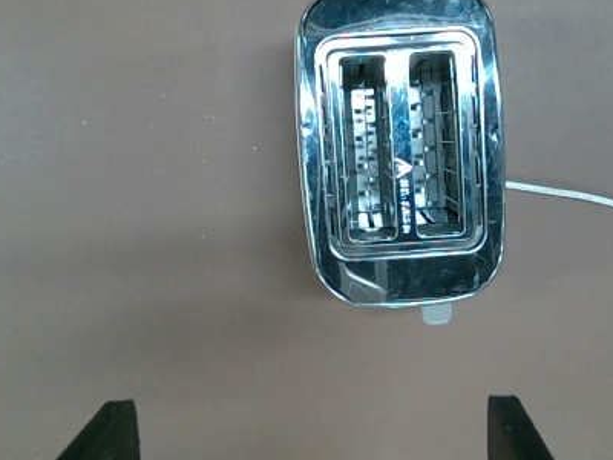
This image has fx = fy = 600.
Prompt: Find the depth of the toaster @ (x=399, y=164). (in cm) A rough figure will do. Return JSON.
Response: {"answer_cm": 44}

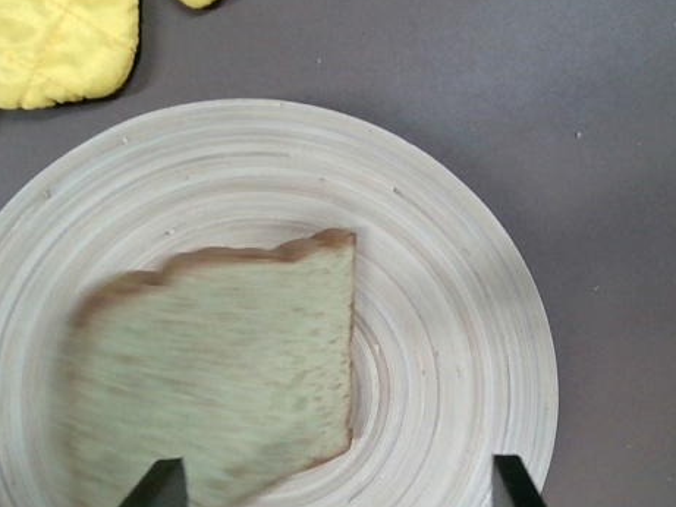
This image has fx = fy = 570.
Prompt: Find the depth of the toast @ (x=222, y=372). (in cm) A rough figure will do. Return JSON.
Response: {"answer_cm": 27}

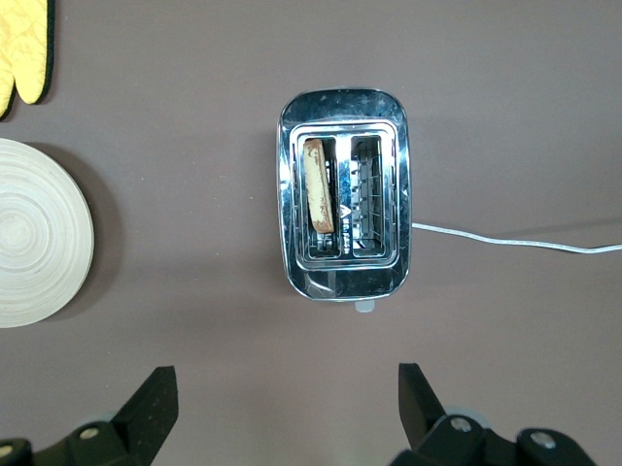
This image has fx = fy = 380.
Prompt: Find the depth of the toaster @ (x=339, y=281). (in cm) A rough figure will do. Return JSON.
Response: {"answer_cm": 45}

